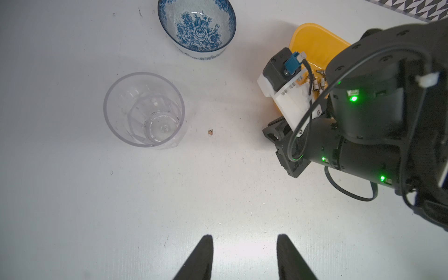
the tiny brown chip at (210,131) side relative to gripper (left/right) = left
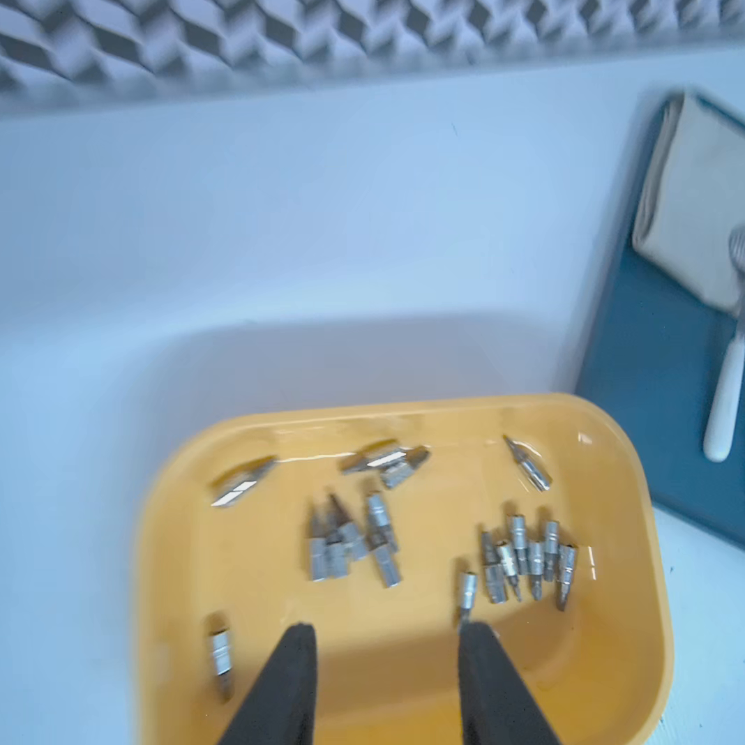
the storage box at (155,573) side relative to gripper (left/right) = left
